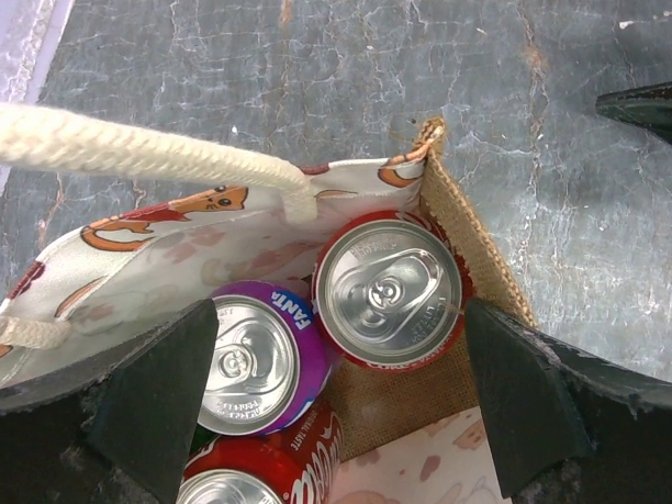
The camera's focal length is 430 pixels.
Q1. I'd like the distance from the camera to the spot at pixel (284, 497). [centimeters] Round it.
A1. Around 16 cm.

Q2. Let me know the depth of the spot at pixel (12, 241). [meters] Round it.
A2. 0.32 m, roughly.

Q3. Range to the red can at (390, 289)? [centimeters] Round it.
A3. The camera is 16 cm from the red can at (390, 289).

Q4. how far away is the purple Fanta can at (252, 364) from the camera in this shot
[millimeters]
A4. Roughly 168 mm.

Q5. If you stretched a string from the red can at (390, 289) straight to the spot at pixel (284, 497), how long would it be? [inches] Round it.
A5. About 4 in apart.

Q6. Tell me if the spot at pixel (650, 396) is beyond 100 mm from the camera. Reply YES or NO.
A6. NO

